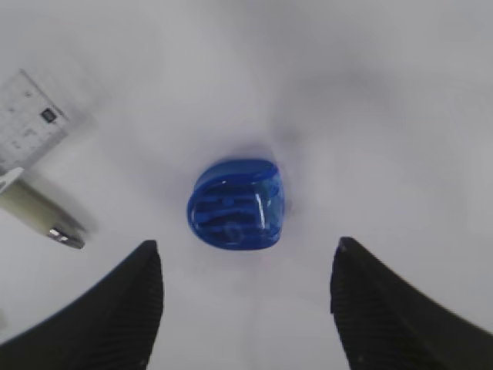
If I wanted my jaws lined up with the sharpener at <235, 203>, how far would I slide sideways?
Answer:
0.003 m left
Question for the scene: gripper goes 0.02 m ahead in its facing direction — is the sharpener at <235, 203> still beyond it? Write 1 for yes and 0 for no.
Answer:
1
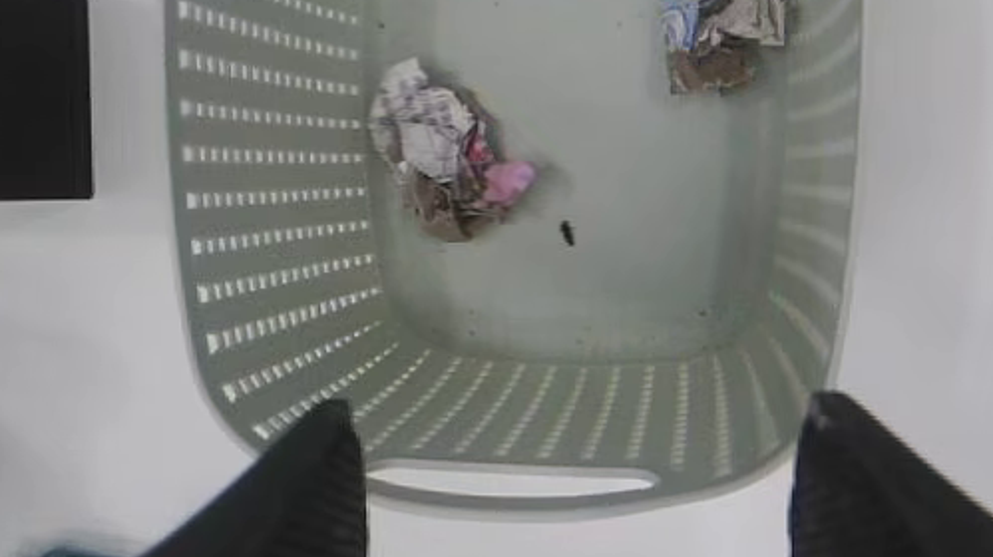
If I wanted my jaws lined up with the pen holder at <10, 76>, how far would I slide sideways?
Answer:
0.169 m left
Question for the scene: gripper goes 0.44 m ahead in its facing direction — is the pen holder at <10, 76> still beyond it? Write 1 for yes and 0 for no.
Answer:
0
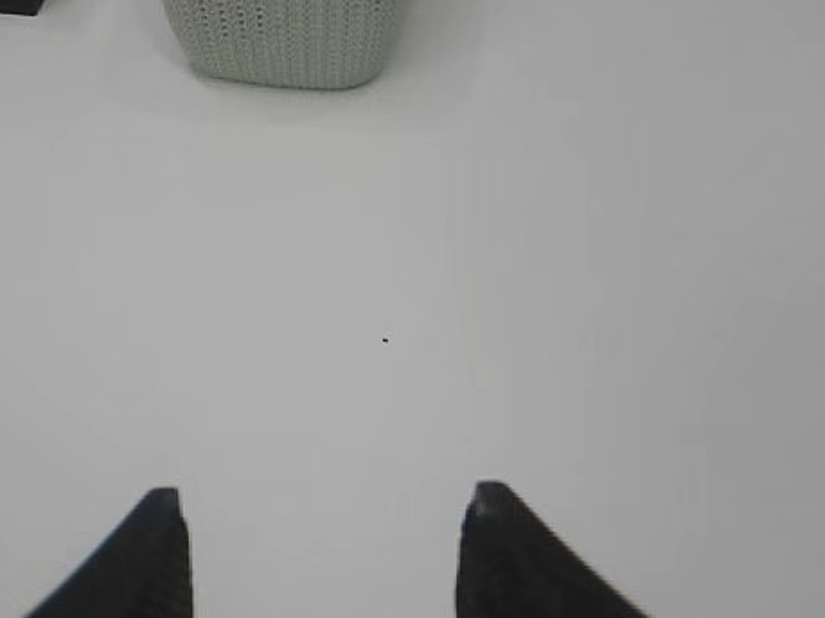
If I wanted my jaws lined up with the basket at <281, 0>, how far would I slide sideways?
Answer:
0.013 m left
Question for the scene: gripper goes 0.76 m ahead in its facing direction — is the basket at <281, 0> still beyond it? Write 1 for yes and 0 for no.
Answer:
0
